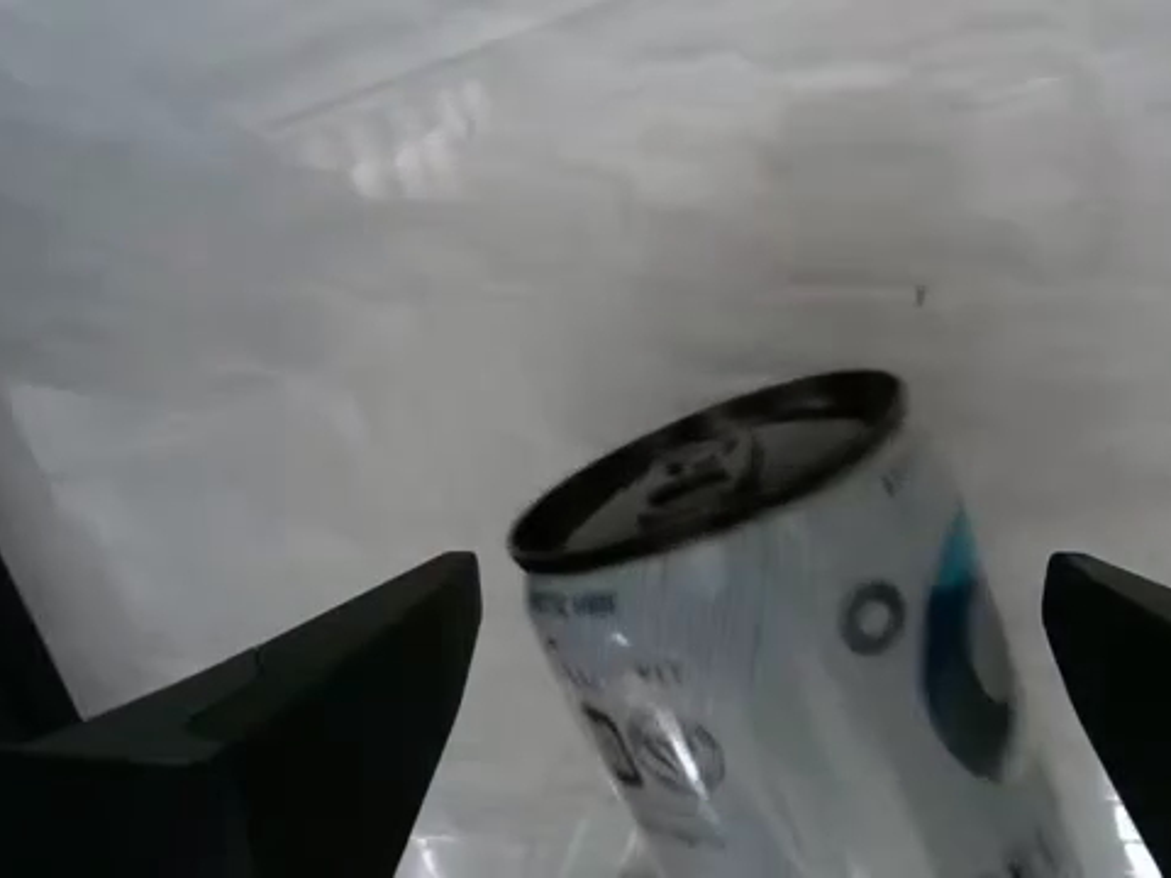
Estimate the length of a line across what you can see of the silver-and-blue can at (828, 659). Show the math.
Physical size ≈ 5.0 cm
Opposite edges: (591, 736), (992, 607)
Apparent size = √((992 - 591)² + (736 - 607)²) = 421 px
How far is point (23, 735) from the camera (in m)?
0.176
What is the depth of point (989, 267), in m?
0.118
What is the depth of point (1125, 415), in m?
0.121
